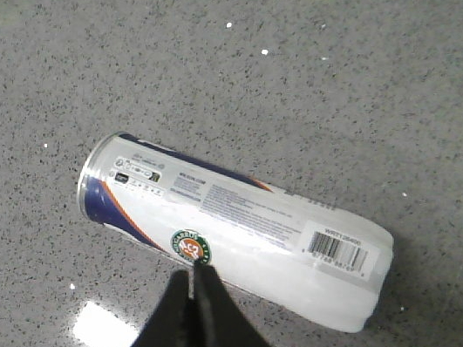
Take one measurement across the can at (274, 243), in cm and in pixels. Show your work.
Actual span ≈ 21.0 cm
Opposite edges: (84, 165), (381, 287)
Span in pixels = √((381 - 84)² + (287 - 165)²) = 321 px
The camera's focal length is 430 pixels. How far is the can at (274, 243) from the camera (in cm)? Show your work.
Depth = focal length × actual span / span in pixels = 430 × 21.0 / 321 = 28.1 cm
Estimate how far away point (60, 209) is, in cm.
38.4
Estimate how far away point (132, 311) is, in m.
0.340
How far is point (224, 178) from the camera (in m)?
0.300
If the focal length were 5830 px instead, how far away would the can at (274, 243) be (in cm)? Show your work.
Depth = focal length × actual span / span in pixels = 5830 × 21.0 / 321 = 381.4 cm
